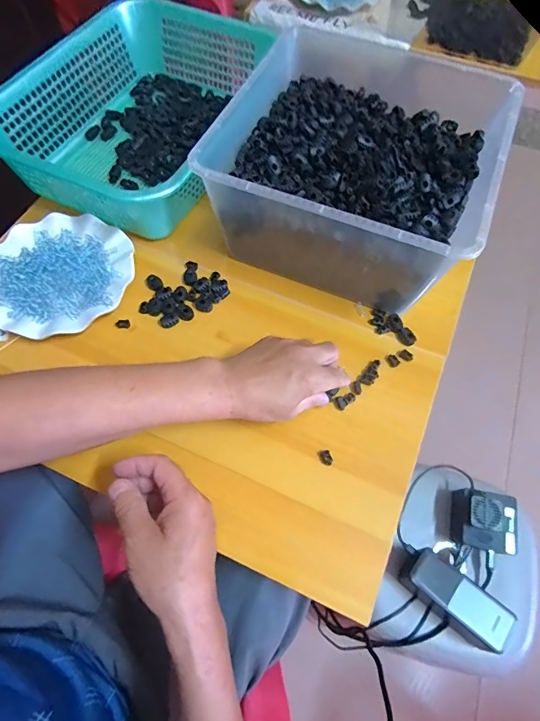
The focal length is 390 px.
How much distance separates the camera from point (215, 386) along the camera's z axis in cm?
35.1

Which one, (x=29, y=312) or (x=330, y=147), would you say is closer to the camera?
(x=29, y=312)

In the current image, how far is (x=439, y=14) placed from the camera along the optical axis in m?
0.777

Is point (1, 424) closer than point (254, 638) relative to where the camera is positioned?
Yes

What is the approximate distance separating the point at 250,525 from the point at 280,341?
18.6cm

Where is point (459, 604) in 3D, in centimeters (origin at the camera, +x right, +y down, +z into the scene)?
(23.9, 30.8, 48.5)

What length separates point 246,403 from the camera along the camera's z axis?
1.184 ft

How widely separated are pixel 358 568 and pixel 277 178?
0.432 metres

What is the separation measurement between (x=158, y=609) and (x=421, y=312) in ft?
1.383

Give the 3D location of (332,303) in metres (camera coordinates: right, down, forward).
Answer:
(0.078, -0.071, 0.502)

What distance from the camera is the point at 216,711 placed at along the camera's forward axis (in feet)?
0.817

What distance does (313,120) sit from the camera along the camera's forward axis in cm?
52.8

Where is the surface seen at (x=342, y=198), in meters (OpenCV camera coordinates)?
(0.087, -0.191, 0.483)

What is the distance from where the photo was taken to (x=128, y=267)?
0.492 m

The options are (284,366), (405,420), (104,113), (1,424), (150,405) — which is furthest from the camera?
(104,113)

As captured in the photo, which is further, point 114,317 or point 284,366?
point 114,317

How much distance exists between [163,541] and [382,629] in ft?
1.283

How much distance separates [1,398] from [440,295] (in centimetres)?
47.7

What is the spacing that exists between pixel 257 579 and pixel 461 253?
1.211 ft

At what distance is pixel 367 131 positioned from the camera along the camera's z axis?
1.761 feet

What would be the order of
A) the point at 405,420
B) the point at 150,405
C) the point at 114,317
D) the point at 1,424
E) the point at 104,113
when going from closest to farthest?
the point at 1,424 < the point at 150,405 < the point at 405,420 < the point at 114,317 < the point at 104,113

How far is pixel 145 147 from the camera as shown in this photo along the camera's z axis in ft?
2.004

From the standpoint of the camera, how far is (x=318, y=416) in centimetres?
43.2
